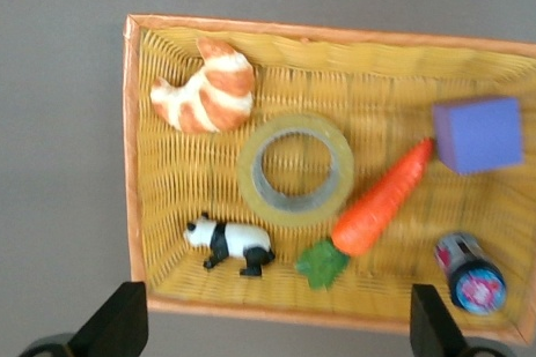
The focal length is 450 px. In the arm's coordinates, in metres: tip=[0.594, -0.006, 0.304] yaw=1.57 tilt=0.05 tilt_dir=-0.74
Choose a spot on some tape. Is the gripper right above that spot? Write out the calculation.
Tape: at (296, 170)
Going straight down, the gripper lands at: (307, 162)
Gap right in the image ~ -0.011 m
Gap up in the image ~ -0.008 m
Image right, in the arm's axes = (cos(yaw), sin(yaw)) = (cos(1.57), sin(1.57)) = (0.001, 1.000)
Image up, in the arm's axes = (-sin(yaw), cos(yaw)) = (-1.000, 0.001)
Move = gap right * image right + gap up * image up = -0.011 * (0.001, 1.000) + (-0.008) * (-1.000, 0.001) = (0.008, -0.011) m
Target = tip + move = (0.594, -0.006) + (0.008, -0.011) = (0.602, -0.017) m
Length of the move = sqrt(0.008**2 + (-0.011)**2) = 0.014 m
Lined up (within 0.02 m)? 0.014 < 0.02, so yes
